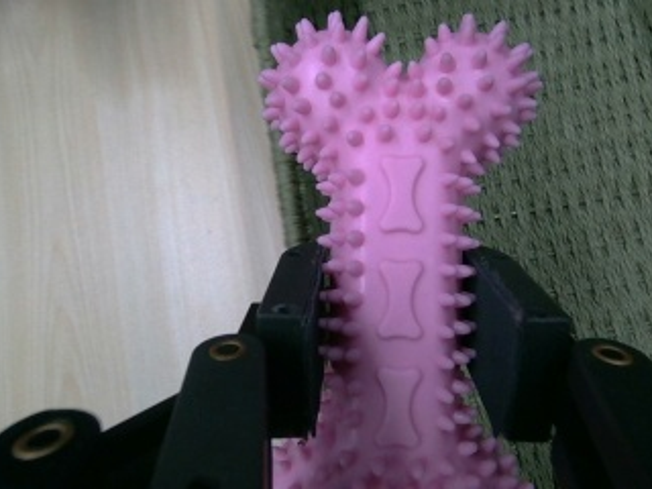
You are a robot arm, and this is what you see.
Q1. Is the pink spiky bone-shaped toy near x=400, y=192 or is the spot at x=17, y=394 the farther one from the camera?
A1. the spot at x=17, y=394

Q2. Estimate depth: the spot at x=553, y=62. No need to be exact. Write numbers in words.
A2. twenty-seven centimetres

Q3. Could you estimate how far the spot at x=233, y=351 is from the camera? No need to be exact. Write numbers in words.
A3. seven centimetres

